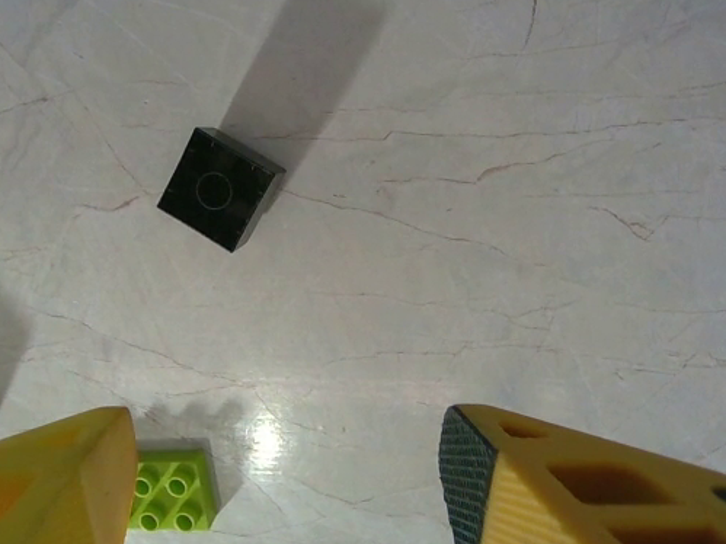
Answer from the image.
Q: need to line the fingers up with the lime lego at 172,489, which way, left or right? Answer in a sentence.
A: To grasp the lime lego at 172,489, the jaws have to slide left.
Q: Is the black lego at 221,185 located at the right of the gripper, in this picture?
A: Nope
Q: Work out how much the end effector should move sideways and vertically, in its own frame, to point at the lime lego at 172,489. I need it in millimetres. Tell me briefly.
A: The gripper should go 46 mm left and 128 mm down.
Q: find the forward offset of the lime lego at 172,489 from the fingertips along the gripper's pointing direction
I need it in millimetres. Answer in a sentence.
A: The forward distance from the fingertips along the approach axis to the lime lego at 172,489 is 92 mm.
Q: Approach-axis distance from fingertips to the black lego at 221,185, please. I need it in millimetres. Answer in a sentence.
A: The forward offset of the black lego at 221,185 from the gripper's fingertips along the gripper's pointing direction is 113 mm.
